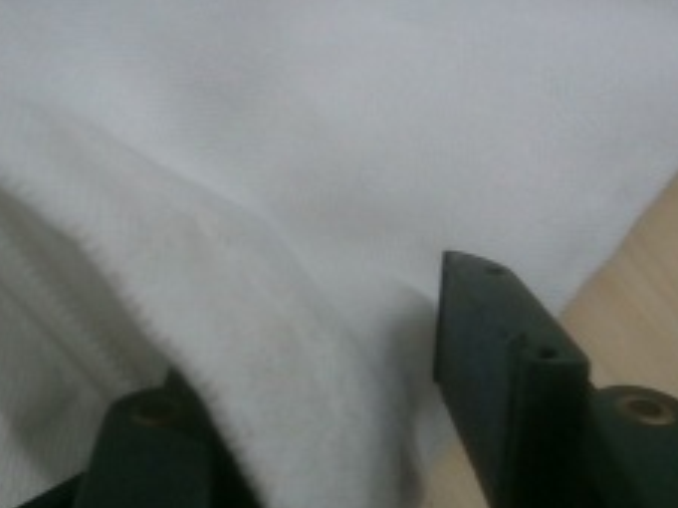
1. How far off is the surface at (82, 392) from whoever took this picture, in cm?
approximately 9.3 cm
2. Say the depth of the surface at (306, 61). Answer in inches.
approximately 5.6 in
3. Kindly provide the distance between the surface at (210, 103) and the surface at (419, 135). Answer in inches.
approximately 2.0 in
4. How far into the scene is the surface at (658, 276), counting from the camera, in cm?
approximately 17.4 cm
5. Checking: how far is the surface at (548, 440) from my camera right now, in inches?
approximately 2.9 in
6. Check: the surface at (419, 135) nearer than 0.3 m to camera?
yes
